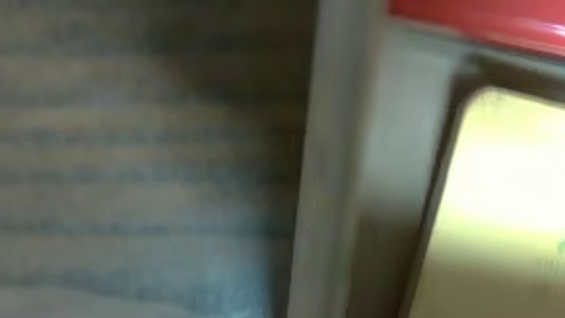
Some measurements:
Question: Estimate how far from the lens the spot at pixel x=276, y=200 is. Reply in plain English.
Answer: From the viewpoint of this photo, the spot at pixel x=276, y=200 is 16.7 cm away.

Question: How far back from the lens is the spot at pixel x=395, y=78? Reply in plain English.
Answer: The spot at pixel x=395, y=78 is at a depth of 16.1 cm.

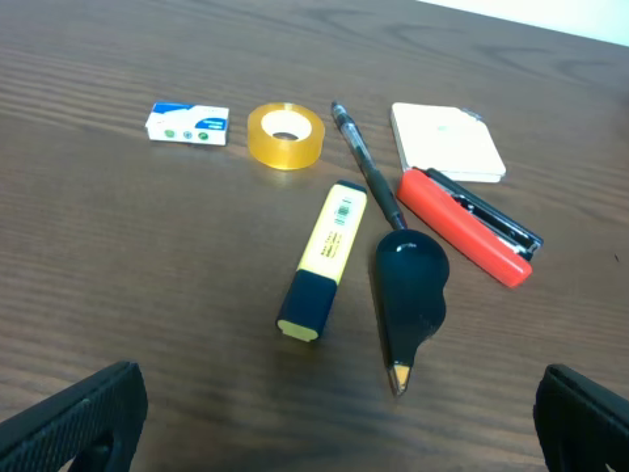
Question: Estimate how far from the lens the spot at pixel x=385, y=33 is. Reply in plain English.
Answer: From the viewpoint of this photo, the spot at pixel x=385, y=33 is 46.0 cm away.

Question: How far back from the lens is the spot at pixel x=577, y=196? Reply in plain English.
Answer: The spot at pixel x=577, y=196 is at a depth of 33.3 cm.

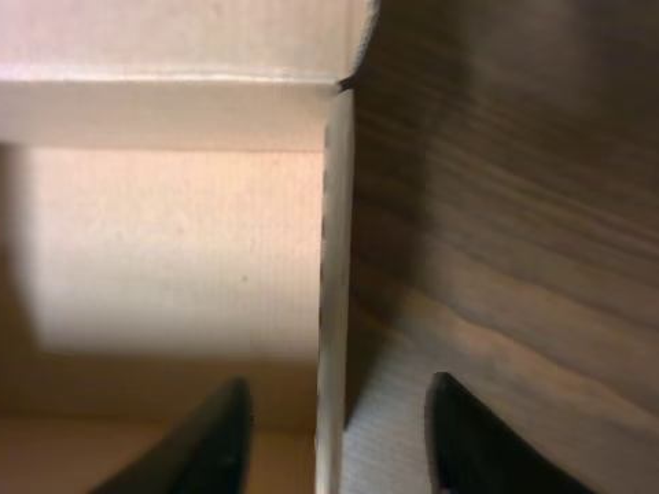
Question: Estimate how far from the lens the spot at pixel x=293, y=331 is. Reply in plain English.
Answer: From the viewpoint of this photo, the spot at pixel x=293, y=331 is 20.7 cm away.

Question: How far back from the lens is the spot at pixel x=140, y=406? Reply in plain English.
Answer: The spot at pixel x=140, y=406 is at a depth of 21.5 cm.

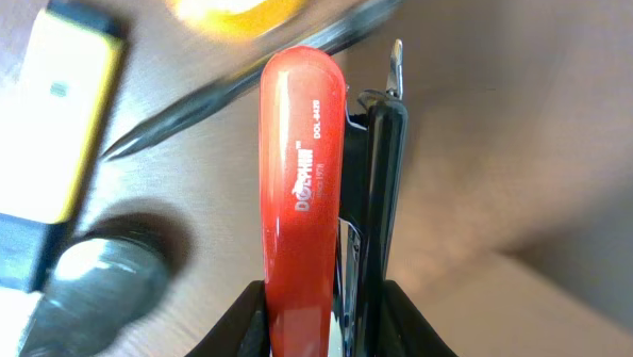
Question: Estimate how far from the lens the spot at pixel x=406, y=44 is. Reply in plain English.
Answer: From the viewpoint of this photo, the spot at pixel x=406, y=44 is 16.6 cm away.

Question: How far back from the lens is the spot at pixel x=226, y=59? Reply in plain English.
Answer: The spot at pixel x=226, y=59 is at a depth of 15.0 cm.

